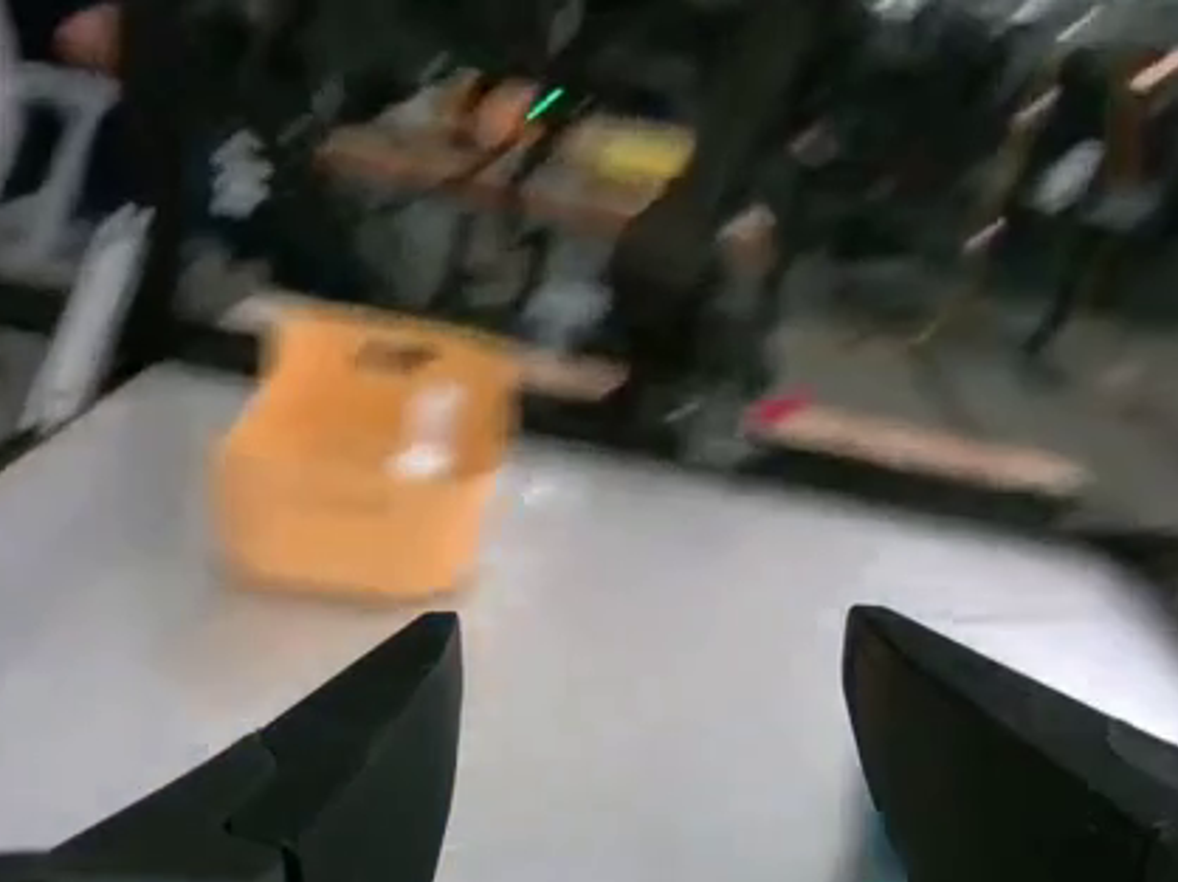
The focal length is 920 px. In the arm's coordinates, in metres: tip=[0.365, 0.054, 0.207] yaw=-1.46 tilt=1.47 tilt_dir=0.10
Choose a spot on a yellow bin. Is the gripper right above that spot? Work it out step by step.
Yellow bin: pixel (381, 505)
Going straight down, the gripper lands: below the image
Error right in the image: about -0.082 m
Error up in the image: about 0.289 m
Image right, in the arm's axes = (cos(yaw), sin(yaw)) = (cos(-1.46), sin(-1.46)) = (0.111, -0.994)
Image up, in the arm's axes = (-sin(yaw), cos(yaw)) = (0.994, 0.111)
Move = error right * image right + error up * image up = -0.082 * (0.111, -0.994) + 0.289 * (0.994, 0.111) = (0.278, 0.114) m
Goal = tip + move = (0.365, 0.054) + (0.278, 0.114) = (0.643, 0.168) m
Length of the move = sqrt(0.278^2 + 0.114^2) = 0.300 m
Lined up (within 0.02 m)? 0.300 >= 0.02, so no
